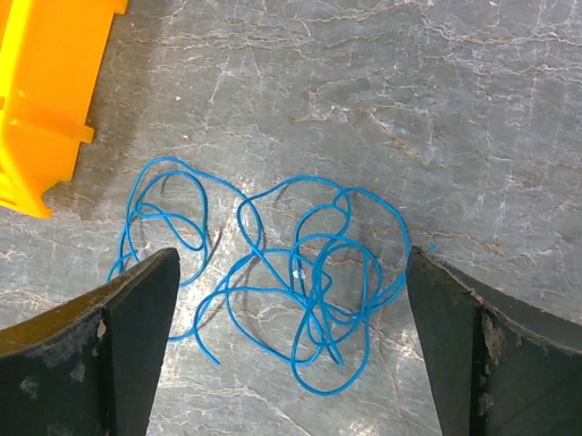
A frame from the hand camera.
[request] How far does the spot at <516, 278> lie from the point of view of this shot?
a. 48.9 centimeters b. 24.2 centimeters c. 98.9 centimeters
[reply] b
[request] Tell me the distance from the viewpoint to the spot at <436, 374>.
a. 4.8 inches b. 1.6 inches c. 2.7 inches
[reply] a
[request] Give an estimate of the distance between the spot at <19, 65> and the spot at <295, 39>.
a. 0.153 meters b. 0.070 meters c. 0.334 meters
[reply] a
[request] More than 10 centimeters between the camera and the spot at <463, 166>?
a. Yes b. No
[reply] a
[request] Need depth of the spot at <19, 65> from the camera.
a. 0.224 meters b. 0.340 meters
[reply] a
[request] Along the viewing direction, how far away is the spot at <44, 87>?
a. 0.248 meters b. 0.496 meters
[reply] a
